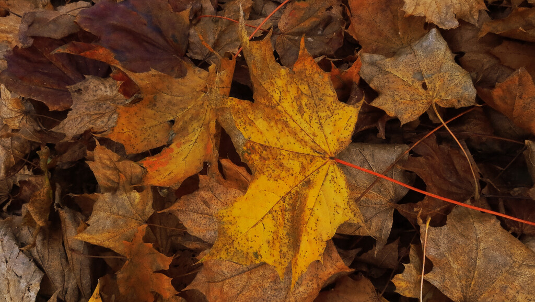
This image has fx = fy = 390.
Q: How far back from the lens is the decaying brown leaf at (379, 192)? (in cm)
A: The image puts the decaying brown leaf at (379, 192) at a depth of 27cm.
Q: Depth comparison between the curled dry leaf at (287, 165) and the dried leaf fragment at (418, 79): which is farther?
A: Of the curled dry leaf at (287, 165) and the dried leaf fragment at (418, 79), the more remote from the camera is the dried leaf fragment.
